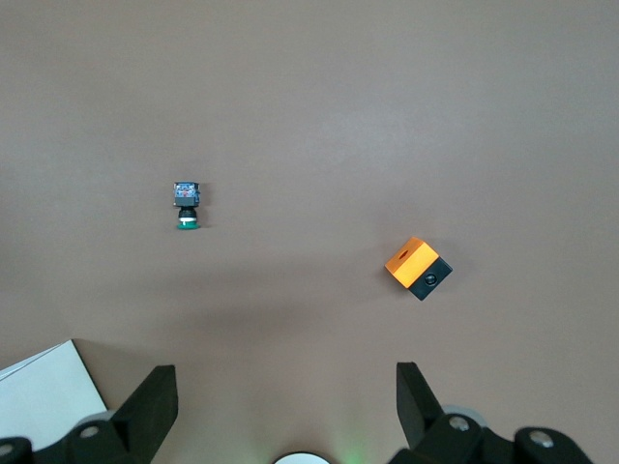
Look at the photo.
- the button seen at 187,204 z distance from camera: 62.3 centimeters
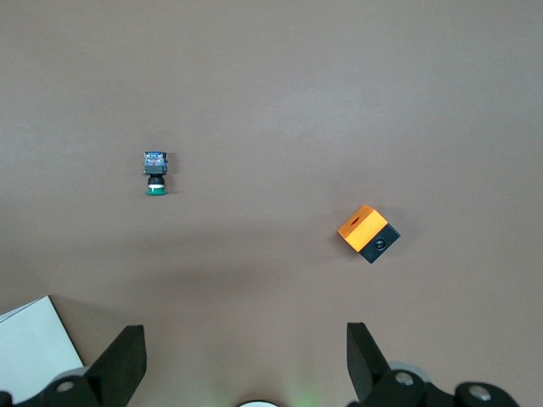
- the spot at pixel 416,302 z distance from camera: 67.1 centimeters
